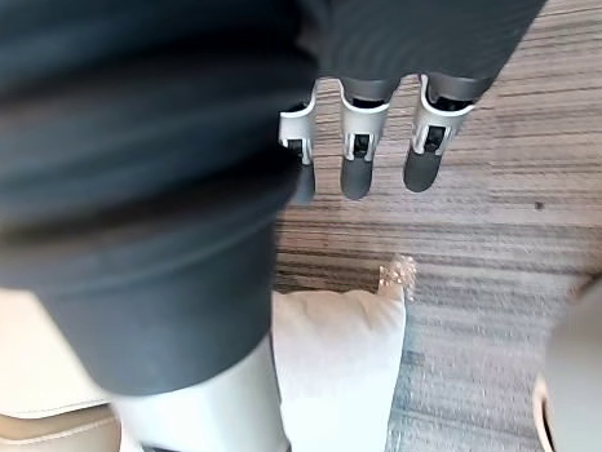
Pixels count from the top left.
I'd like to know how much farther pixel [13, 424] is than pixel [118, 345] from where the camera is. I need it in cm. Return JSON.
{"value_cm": 34.4}
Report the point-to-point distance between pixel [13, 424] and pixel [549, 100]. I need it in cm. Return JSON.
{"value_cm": 74.3}
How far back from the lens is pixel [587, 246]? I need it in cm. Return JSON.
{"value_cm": 48.8}
